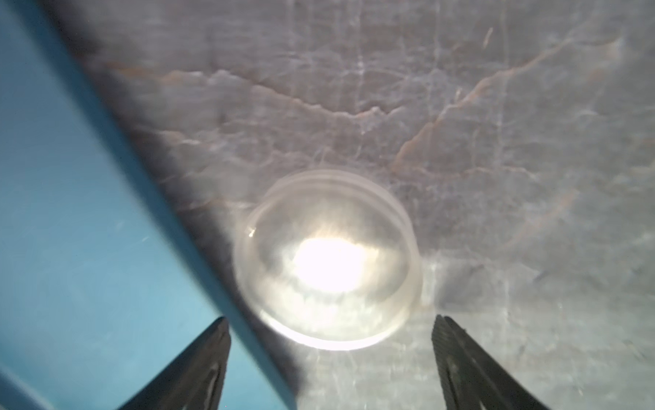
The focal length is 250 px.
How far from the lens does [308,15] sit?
6.8 centimetres

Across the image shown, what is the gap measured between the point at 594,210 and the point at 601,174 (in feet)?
0.038

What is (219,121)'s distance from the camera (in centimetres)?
8.4

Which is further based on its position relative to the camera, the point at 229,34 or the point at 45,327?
the point at 45,327

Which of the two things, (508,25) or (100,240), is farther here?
(100,240)

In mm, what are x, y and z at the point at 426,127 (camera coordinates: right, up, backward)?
(31, 23, -75)

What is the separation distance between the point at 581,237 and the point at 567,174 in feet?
0.078

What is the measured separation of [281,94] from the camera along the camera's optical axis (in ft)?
0.255

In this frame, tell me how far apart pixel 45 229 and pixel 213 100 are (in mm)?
109

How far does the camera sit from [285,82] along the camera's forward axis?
0.076m

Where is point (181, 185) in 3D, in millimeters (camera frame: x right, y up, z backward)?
(-57, 7, -97)

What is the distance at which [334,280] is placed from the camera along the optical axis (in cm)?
10.5

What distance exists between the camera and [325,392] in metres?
0.141

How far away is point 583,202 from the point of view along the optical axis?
7.8 centimetres

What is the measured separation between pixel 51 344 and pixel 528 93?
269 millimetres

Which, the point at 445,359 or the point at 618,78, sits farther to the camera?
the point at 445,359

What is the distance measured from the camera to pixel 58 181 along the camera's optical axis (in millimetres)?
104

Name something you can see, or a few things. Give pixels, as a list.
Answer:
- round clear plastic lid (327,261)
